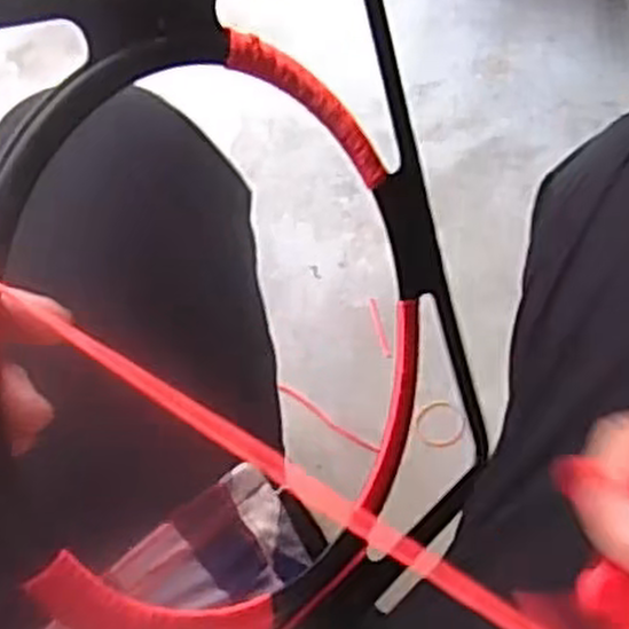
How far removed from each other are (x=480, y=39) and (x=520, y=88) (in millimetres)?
72

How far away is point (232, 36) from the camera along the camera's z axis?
1.276ft

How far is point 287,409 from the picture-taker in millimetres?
837

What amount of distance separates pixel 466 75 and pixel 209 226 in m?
0.336

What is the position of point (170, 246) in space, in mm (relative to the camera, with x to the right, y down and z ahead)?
(-125, -60, 764)

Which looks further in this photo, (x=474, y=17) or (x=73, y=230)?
(x=474, y=17)

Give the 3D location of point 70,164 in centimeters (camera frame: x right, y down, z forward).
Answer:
(-20.0, -12.5, 72.2)

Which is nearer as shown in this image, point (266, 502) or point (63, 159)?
point (266, 502)

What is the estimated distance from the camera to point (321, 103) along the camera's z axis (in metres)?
0.435

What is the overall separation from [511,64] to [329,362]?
371 millimetres

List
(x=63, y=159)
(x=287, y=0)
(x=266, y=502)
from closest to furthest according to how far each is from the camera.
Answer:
(x=266, y=502), (x=63, y=159), (x=287, y=0)

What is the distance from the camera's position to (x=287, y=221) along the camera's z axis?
0.865m

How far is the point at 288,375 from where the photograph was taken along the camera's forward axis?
834 mm

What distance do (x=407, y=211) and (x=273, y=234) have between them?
37.5cm

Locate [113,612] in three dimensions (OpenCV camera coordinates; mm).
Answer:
(-77, 113, 351)

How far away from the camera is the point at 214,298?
2.567 feet

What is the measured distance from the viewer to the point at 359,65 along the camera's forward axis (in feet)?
2.922

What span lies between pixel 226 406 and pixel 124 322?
11.3cm

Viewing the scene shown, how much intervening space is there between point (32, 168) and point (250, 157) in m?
0.576

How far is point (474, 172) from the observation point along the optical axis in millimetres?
892

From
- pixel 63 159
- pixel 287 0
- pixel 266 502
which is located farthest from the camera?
pixel 287 0

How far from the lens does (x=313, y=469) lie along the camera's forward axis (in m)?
0.813
